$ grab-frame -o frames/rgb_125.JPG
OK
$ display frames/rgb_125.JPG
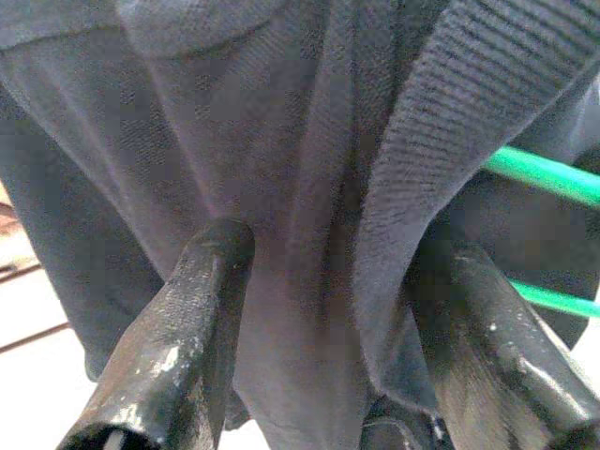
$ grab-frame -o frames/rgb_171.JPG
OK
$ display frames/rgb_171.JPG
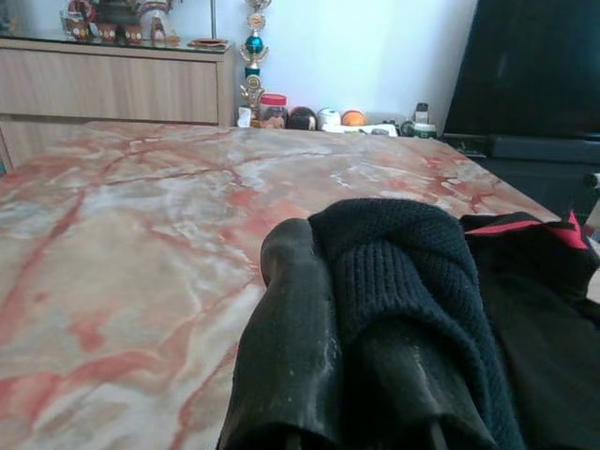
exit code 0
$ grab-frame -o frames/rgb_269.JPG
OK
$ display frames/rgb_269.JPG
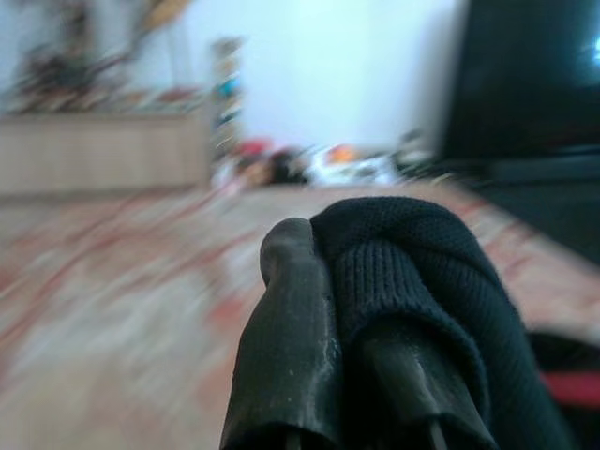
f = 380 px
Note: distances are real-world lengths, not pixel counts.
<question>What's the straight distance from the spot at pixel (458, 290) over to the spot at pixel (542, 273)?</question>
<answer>486 mm.</answer>
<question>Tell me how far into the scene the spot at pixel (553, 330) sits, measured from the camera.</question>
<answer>284 mm.</answer>
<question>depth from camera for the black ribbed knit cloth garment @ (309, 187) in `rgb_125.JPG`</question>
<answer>88 mm.</answer>
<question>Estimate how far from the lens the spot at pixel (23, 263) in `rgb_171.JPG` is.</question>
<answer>348 mm.</answer>
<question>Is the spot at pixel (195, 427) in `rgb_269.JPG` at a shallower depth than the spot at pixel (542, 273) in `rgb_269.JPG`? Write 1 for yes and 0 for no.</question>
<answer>1</answer>
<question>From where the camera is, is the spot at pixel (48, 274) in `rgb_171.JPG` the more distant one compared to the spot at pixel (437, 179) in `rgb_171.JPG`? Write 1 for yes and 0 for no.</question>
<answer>0</answer>
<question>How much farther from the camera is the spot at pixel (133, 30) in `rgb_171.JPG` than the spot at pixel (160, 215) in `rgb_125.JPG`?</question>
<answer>755 mm.</answer>
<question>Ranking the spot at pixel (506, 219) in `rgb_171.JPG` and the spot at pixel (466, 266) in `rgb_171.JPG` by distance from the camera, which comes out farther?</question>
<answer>The spot at pixel (506, 219) in `rgb_171.JPG`.</answer>
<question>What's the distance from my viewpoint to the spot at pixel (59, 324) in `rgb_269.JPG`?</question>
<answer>387 mm.</answer>
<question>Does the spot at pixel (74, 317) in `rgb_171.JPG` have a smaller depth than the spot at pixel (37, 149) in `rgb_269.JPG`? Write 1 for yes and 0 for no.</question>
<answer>1</answer>
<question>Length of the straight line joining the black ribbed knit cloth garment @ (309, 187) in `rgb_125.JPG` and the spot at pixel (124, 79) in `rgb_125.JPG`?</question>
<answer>55 mm.</answer>
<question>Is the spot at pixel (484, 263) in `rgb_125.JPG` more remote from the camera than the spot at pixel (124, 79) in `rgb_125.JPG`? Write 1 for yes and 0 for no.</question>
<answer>0</answer>
